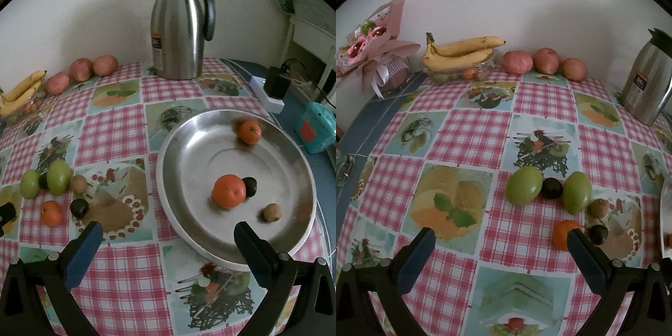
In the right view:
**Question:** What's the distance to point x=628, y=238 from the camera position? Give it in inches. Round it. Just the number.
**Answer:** 6

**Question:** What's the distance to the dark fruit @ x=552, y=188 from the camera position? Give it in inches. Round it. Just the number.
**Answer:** 7

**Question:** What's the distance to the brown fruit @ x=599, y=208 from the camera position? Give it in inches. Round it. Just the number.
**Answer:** 7

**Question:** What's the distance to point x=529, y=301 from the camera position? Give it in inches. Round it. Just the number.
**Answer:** 5

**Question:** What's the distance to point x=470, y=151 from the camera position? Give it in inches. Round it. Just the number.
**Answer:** 10

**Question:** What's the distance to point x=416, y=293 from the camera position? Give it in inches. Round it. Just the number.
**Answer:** 5

